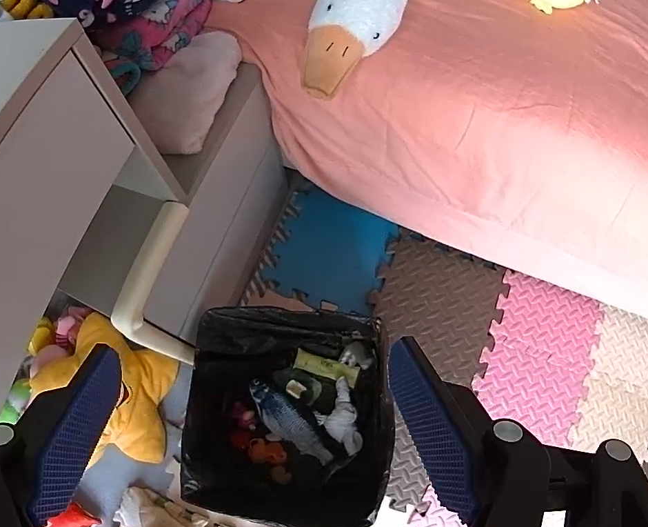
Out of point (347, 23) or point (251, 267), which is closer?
point (347, 23)

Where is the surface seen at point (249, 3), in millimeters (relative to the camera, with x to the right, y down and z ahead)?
(-116, -459, 637)

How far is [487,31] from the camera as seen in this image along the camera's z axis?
0.622 metres

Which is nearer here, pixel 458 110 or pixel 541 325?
pixel 458 110

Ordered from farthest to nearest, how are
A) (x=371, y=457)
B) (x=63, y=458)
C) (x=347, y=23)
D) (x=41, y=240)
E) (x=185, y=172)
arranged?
(x=371, y=457)
(x=185, y=172)
(x=347, y=23)
(x=41, y=240)
(x=63, y=458)

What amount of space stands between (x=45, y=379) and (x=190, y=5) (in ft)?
2.679

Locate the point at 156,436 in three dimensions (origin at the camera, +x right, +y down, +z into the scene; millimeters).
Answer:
(-357, 392, 830)

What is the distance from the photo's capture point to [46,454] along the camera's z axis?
6.3cm

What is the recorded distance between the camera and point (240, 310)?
0.719m

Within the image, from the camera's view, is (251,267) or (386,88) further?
(251,267)

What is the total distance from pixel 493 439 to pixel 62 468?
8.9 centimetres

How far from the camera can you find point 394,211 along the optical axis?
894 mm

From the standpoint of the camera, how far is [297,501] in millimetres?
701

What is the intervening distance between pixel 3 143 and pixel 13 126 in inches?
0.64

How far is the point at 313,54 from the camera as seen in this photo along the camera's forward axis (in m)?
0.566

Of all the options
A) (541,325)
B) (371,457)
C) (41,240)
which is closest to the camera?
(41,240)

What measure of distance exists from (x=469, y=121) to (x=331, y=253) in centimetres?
48.2

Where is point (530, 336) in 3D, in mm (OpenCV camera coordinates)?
(490, 175, 902)

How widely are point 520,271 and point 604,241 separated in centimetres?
28.2

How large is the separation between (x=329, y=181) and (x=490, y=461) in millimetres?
828

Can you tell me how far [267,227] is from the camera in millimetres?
992

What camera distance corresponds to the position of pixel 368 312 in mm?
951

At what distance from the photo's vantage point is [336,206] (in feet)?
3.410
